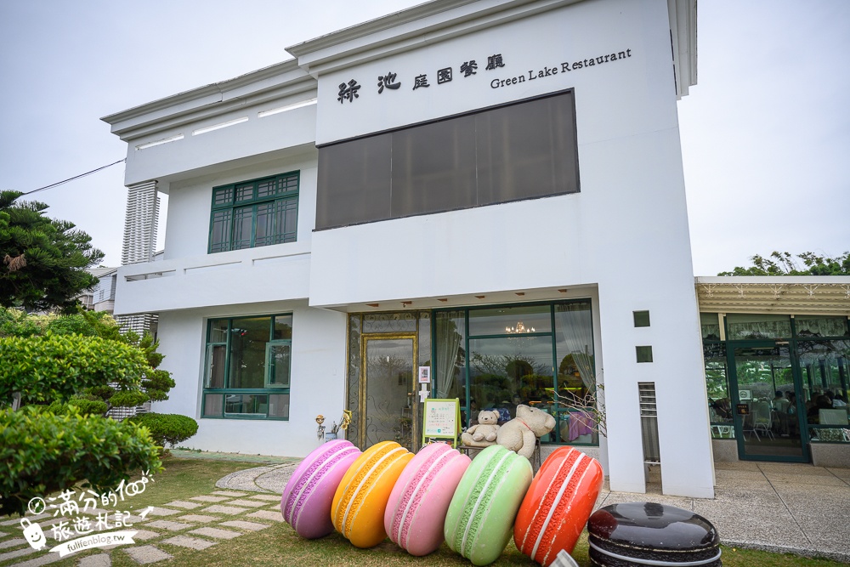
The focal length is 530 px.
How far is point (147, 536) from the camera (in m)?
4.898
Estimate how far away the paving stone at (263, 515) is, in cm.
567.2
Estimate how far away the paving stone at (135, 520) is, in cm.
545.7
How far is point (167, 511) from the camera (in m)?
5.809
